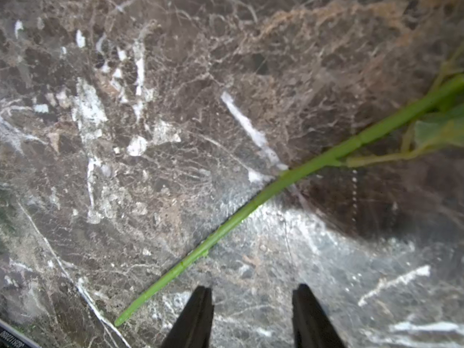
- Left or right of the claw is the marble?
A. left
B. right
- A. left
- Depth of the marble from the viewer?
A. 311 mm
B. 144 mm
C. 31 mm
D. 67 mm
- B. 144 mm
